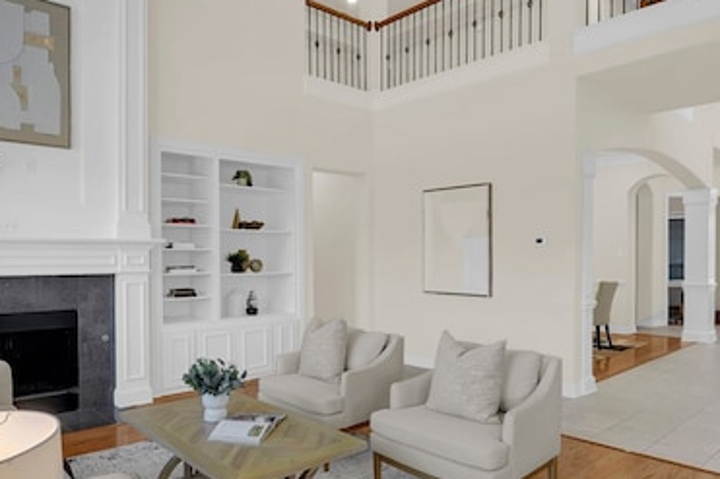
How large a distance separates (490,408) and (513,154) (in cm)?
350

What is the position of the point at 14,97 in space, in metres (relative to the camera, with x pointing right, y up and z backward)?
(-2.78, 1.14, -4.51)

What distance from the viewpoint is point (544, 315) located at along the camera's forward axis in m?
5.70

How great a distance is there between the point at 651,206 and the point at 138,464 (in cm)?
954

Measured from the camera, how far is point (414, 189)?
6.94 m

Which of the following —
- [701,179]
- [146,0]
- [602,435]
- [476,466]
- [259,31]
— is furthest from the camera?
[701,179]

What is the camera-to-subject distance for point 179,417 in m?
3.17

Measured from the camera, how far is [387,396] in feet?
13.5

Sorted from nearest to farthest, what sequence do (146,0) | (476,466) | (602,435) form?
(476,466), (602,435), (146,0)

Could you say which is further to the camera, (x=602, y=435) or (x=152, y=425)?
(x=602, y=435)

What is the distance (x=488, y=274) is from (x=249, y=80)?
10.9ft

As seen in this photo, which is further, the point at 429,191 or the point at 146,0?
the point at 429,191

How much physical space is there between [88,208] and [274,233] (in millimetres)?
2173

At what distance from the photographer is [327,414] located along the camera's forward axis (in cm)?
374

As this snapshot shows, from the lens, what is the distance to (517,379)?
10.6ft

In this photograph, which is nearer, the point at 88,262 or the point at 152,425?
the point at 152,425

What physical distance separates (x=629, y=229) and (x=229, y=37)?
7082 millimetres

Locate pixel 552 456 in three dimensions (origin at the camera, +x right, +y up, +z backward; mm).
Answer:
(1052, -1194, -3181)

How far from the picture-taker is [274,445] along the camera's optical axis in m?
2.75

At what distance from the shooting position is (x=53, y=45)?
15.5 ft

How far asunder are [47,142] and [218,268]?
199 cm

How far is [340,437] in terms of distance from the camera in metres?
2.87

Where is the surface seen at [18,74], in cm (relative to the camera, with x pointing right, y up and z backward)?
(-276, 133, -454)
